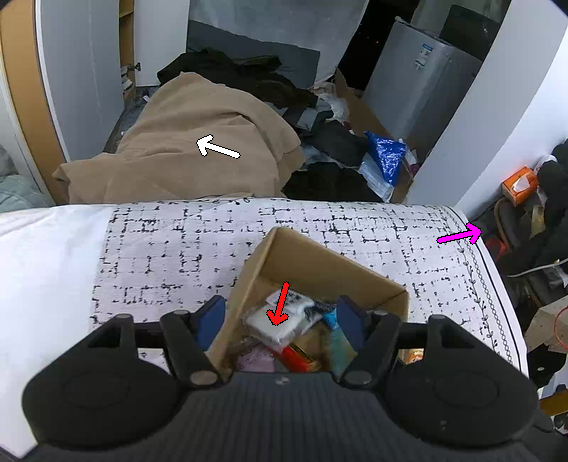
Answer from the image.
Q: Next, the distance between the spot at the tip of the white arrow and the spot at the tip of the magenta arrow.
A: It's about 94.9 cm.
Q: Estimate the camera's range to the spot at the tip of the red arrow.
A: The camera is 23.6 cm from the spot at the tip of the red arrow.
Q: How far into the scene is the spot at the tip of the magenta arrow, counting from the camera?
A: 77.0 cm.
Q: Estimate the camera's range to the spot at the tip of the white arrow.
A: 48.5 cm, roughly.
